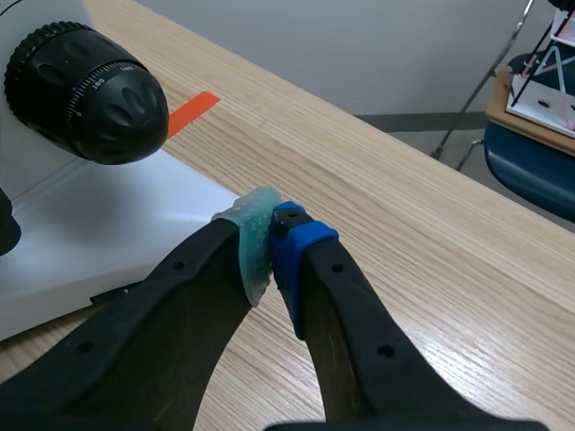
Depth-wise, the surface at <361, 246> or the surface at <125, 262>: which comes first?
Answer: Should be the surface at <125, 262>.
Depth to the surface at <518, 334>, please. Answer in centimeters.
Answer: Close to 28.2 centimetres.
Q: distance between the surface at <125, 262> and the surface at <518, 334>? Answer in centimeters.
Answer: That's roughly 26.3 centimetres.
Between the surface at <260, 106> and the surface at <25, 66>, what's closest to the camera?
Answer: The surface at <25, 66>, by the look of it.
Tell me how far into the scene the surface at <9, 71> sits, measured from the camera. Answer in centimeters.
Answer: Maybe 18.4 centimetres.
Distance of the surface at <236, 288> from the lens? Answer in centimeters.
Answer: It's about 11.2 centimetres away.
